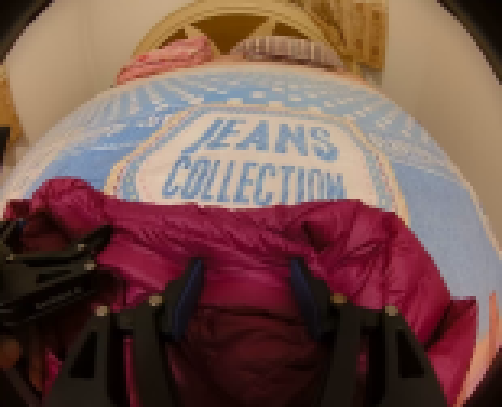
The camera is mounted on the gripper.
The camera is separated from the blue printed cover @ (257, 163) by 19.0 centimetres.
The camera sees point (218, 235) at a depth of 11.5 centimetres.
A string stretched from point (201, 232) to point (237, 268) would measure 3.1 centimetres.
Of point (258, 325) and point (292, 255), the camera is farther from point (292, 255).
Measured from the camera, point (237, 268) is 11.1 centimetres away.
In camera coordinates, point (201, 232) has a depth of 11.6 centimetres.
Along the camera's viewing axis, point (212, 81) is 43.4 centimetres out.
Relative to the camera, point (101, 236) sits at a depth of 11.6 centimetres.
